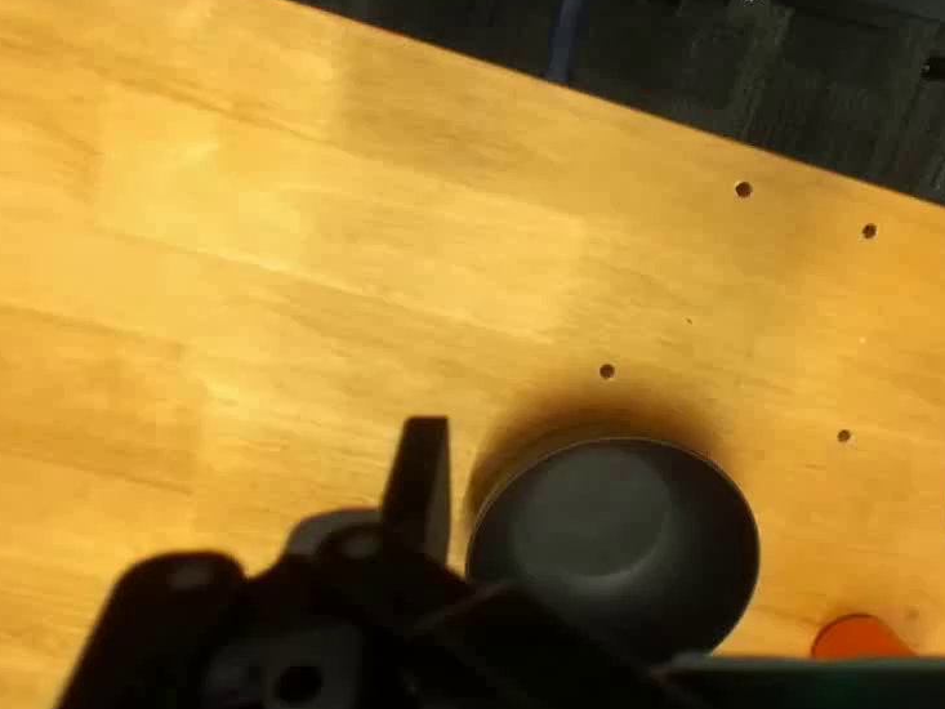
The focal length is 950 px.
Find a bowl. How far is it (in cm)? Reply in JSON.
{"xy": [605, 521], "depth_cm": 60.3}
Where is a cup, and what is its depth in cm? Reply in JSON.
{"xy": [856, 637], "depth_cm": 63.1}
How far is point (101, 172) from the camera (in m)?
0.519
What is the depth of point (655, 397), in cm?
58.2
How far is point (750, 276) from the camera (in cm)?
56.0
